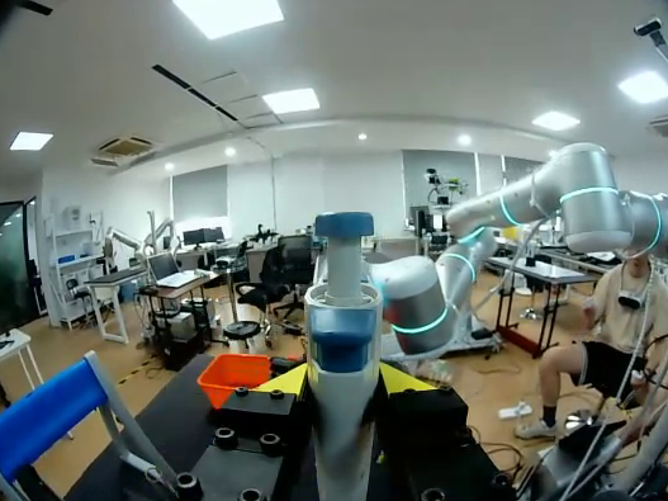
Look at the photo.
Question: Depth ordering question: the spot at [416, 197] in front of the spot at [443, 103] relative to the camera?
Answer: no

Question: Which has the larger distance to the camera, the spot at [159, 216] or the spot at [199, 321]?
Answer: the spot at [159, 216]

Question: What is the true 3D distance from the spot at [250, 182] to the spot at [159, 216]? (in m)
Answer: approximately 2.48m

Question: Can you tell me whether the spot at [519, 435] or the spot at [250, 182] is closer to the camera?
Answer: the spot at [519, 435]

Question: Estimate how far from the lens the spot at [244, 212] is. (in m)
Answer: approximately 5.46m

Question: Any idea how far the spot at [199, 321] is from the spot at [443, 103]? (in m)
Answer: approximately 3.92m

